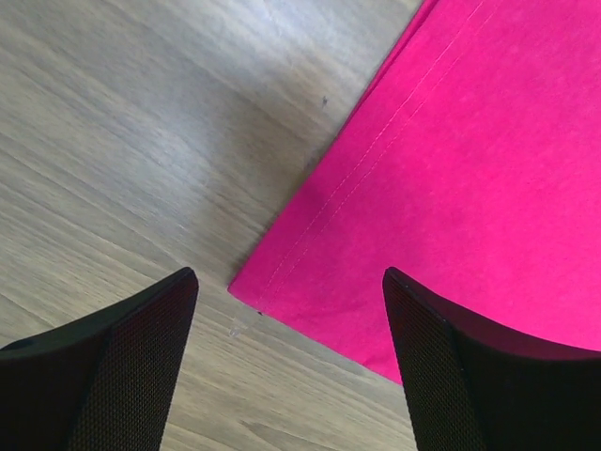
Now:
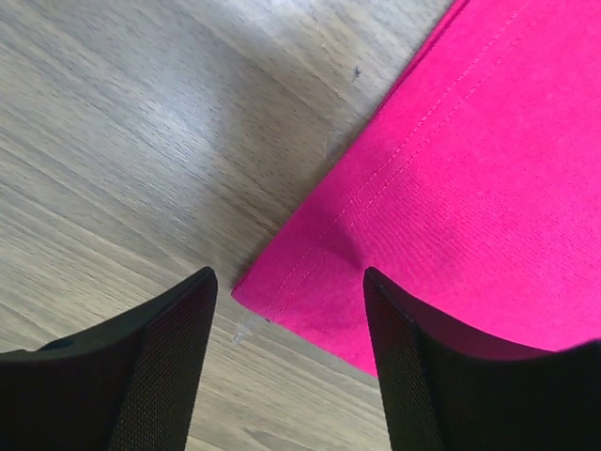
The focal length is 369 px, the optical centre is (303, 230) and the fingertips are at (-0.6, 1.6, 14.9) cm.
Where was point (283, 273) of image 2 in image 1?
[271, 268]
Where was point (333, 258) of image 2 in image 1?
[314, 254]
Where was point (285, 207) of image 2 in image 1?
[271, 212]
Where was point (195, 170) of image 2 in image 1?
[196, 183]
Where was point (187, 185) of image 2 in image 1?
[189, 196]
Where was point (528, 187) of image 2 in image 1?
[470, 187]
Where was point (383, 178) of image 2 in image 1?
[351, 184]
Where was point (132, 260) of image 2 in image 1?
[141, 264]
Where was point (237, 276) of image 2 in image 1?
[231, 274]
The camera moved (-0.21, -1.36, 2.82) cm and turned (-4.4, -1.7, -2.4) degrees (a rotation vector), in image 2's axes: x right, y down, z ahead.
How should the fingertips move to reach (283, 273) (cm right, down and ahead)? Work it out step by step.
Match in image 1: (271, 268)
Lens distortion: small
With the camera's turn undone = (271, 268) rotated by (4.4, 1.7, 2.4) degrees = (281, 238)
Shift in y = 238 - 273 = -35 px
Pixels from centre = 238 - 230 = 8 px
Depth = (focal length * move down - pixels from centre * move ahead) / shift = (369 * (-1.36) - 8 * 2.82) / (-35) = (-501.84 - 22.56) / (-35) = -524.4 / (-35) = 15.0 cm
Right of the camera = (x - centre x) * depth / focal length = (283 - 303) * 15.0 / 369 = -0.8 cm
Down from the camera = (y - centre y) * depth / focal length = (273 - 230) * 15.0 / 369 = 1.7 cm
Offset = (right, down, depth) - fingertips = (-0.8, 1.7, 15.0) - (-0.6, 1.6, 14.9) = (-0.2, 0.1, 0.1) cm
Would closing now pinch that exact spot? yes
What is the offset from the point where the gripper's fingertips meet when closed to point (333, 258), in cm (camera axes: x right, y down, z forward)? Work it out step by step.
Match in image 1: (314, 254)
Lens distortion: small
With the camera's turn undone = (314, 254) rotated by (4.4, 1.7, 2.4) degrees = (325, 226)
Shift in y = 226 - 258 = -32 px
Pixels from centre = 226 - 230 = -4 px
Depth = (focal length * move down - pixels from centre * move ahead) / shift = (369 * (-1.36) - (-4) * 2.82) / (-32) = (-501.84 - (-11.28)) / (-32) = -490.56 / (-32) = 15.3 cm
Right of the camera = (x - centre x) * depth / focal length = (333 - 303) * 15.3 / 369 = 1.2 cm
Down from the camera = (y - centre y) * depth / focal length = (258 - 230) * 15.3 / 369 = 1.2 cm
Offset = (right, down, depth) - fingertips = (1.2, 1.2, 15.3) - (-0.6, 1.6, 14.9) = (1.8, -0.4, 0.4) cm
Would closing now pinch that exact spot? maybe
